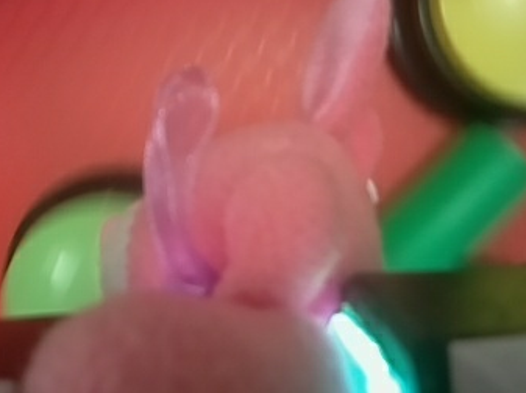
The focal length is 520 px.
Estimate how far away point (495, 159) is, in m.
0.162
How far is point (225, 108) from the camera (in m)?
0.186
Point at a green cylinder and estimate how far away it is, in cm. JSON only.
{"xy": [481, 181], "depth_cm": 16.3}
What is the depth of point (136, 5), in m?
0.184
